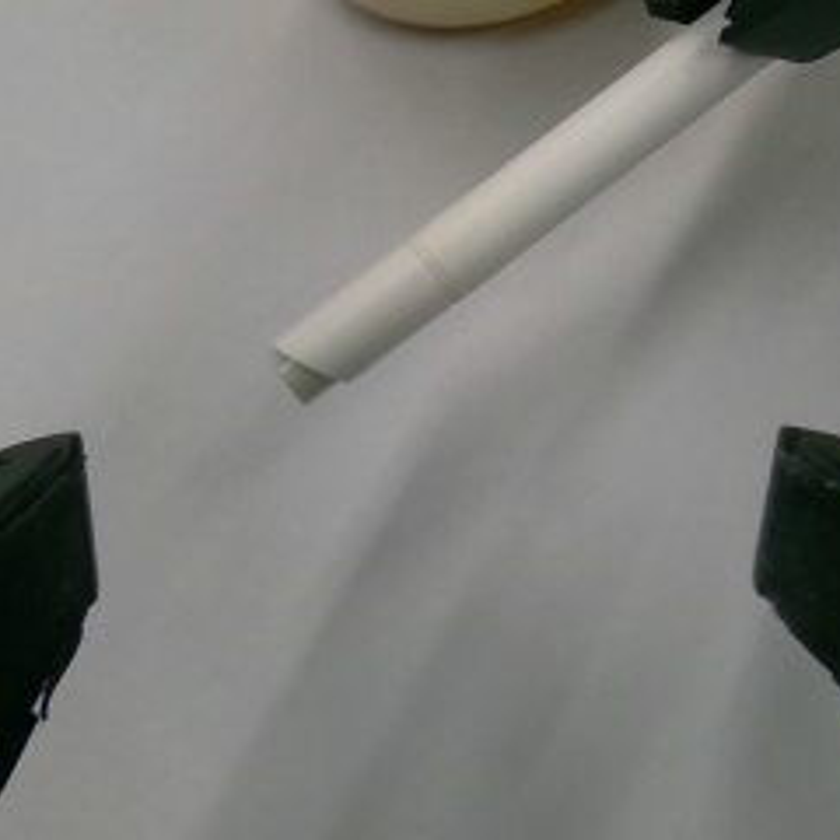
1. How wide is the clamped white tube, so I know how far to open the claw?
0.011m.
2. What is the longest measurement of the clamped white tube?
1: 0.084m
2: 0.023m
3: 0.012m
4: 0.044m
1
